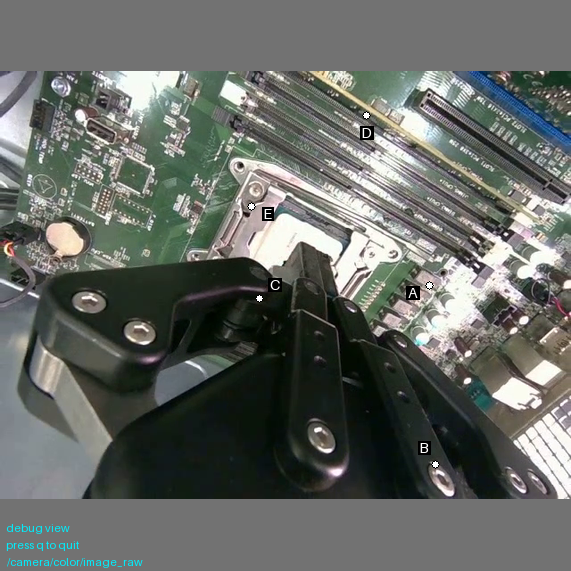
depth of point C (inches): 4.2
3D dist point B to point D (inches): 5.9
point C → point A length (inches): 5.3
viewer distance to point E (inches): 7.2
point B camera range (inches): 2.7
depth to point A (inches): 8.1
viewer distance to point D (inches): 6.5
